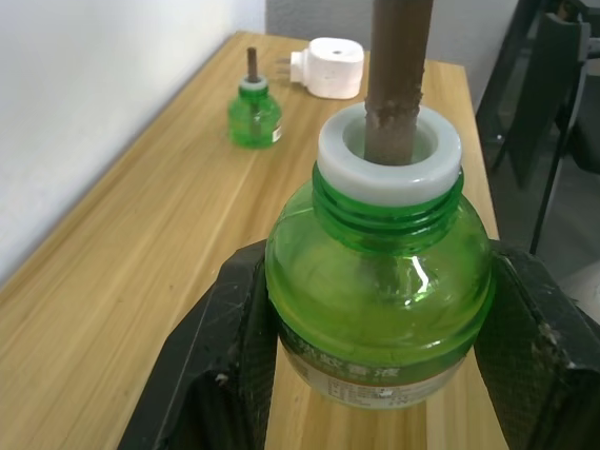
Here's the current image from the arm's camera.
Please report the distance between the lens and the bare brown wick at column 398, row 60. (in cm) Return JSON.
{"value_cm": 5.7}
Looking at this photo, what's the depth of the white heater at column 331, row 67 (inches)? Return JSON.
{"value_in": 15.7}
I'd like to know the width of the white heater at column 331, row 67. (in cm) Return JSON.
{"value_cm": 7.3}
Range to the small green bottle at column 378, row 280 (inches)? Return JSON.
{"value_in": 2.6}
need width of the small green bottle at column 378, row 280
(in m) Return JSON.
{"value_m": 0.041}
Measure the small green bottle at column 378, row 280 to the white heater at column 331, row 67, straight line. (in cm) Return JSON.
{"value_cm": 36.7}
